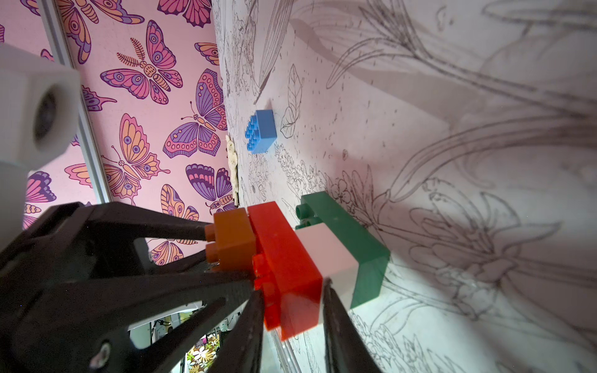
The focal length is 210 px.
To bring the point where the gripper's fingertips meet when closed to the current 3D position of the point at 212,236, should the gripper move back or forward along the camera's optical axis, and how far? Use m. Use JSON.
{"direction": "forward", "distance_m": 0.027}

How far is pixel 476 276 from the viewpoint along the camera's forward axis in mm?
70

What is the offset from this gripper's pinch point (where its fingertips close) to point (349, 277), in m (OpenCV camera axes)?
(0.025, -0.010, 0.001)

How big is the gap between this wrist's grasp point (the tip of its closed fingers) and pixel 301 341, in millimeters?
218

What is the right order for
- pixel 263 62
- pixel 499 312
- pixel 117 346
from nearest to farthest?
pixel 499 312 < pixel 117 346 < pixel 263 62

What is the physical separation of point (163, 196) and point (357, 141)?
77.3 centimetres

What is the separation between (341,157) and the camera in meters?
0.130

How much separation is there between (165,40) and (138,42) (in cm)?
7.2

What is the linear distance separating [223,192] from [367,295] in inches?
29.51

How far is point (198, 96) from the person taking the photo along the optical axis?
0.691 m

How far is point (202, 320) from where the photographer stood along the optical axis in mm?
109

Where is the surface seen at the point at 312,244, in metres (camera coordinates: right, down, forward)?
(0.010, 0.029, 0.106)

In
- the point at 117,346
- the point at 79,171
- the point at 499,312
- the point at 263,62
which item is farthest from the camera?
the point at 79,171

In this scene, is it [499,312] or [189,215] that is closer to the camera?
[499,312]

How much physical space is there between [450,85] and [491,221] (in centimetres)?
4.2

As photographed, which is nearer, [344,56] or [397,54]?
[397,54]

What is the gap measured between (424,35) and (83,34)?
83.7 centimetres

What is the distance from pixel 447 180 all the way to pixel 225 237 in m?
0.100

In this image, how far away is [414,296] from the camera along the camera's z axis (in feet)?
0.309

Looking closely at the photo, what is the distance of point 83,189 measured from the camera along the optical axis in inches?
24.86

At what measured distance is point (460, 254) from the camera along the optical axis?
0.241 ft

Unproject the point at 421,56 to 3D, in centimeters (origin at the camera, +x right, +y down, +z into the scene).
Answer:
(4.6, -4.2, 7.5)

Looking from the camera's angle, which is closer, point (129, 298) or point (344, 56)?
point (129, 298)

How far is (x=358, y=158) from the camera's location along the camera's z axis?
0.376 ft

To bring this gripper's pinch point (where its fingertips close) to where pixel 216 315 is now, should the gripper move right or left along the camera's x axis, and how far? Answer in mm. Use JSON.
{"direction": "left", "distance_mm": 41}

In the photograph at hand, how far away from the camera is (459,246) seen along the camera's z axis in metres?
0.073

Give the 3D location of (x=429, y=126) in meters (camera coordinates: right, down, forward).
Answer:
(0.050, -0.019, 0.077)
